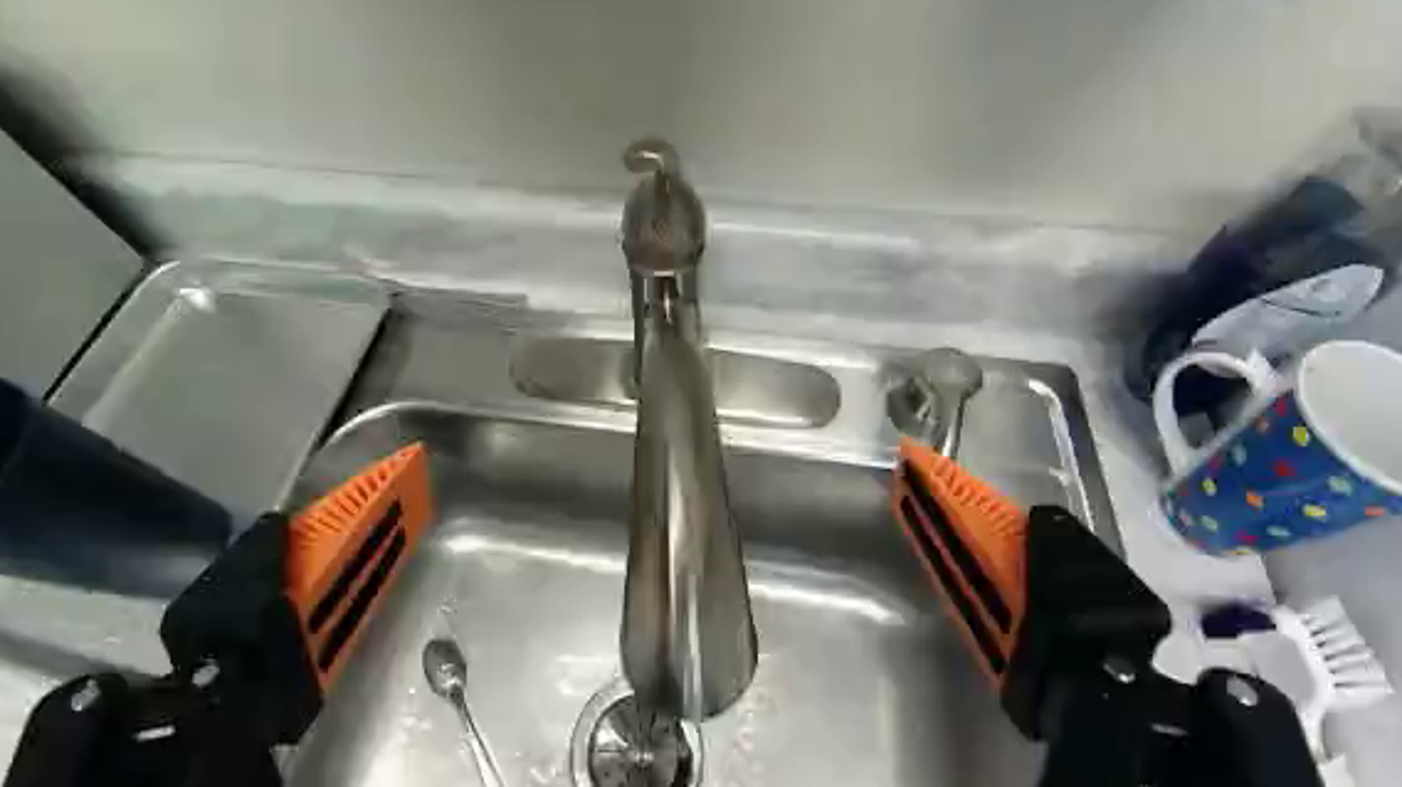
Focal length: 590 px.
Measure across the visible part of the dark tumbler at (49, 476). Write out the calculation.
True size: about 8.8 cm
Edges: (30, 577), (61, 415)
Size in pixels = sqrt((61 - 30)^2 + (577 - 415)^2) = 165 px
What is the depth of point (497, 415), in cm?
46.9
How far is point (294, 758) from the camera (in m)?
0.449
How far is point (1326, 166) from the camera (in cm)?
35.7
